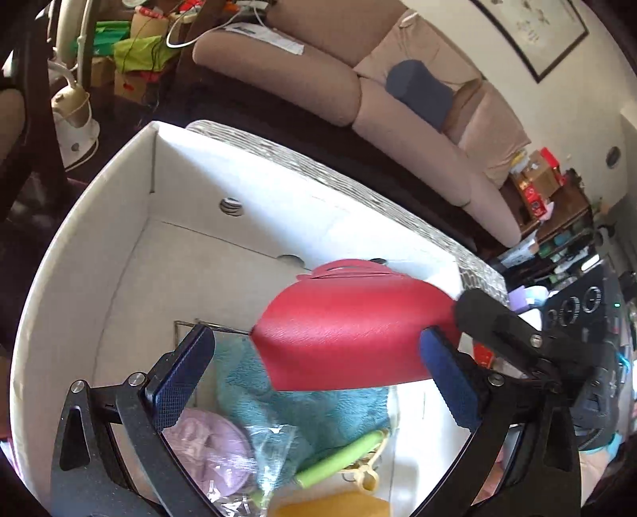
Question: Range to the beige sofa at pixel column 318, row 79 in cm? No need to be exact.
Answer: 64 centimetres.

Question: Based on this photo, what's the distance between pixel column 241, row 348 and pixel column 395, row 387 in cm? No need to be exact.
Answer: 16 centimetres.

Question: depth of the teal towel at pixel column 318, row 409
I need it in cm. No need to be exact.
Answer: 17 centimetres.

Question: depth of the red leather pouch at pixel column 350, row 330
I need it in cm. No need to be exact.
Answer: 11 centimetres.

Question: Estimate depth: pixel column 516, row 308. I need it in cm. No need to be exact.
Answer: 53 centimetres.

